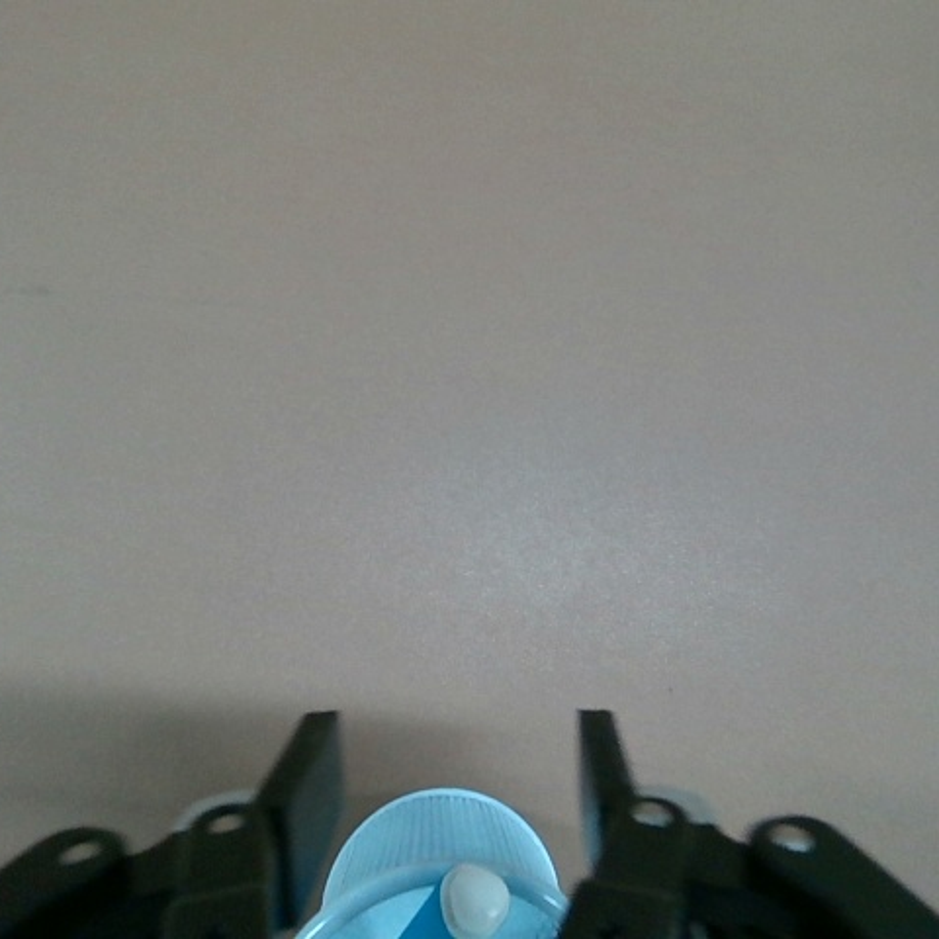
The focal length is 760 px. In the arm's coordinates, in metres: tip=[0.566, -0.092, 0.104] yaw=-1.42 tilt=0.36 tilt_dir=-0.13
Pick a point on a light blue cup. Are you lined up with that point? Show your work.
Light blue cup: at (382, 889)
Where the gripper would land: (444, 709)
Offset right in the picture ≈ -0.016 m
Offset up in the picture ≈ -0.031 m
Picture right, in the arm's axes = (cos(yaw), sin(yaw)) = (cos(-1.42), sin(-1.42)) = (0.150, -0.989)
Picture up, in the arm's axes = (-sin(yaw), cos(yaw)) = (0.989, 0.150)
Move = offset right × picture right + offset up × picture up = -0.016 × (0.150, -0.989) + (-0.031) × (0.989, 0.150) = (-0.033, 0.011) m
New position = tip + move = (0.566, -0.092) + (-0.033, 0.011) = (0.533, -0.081) m
Distance to move = √((-0.033)² + 0.011²) = 0.035 m
Lined up (within 0.02 m)? 0.035 ≥ 0.02, so no
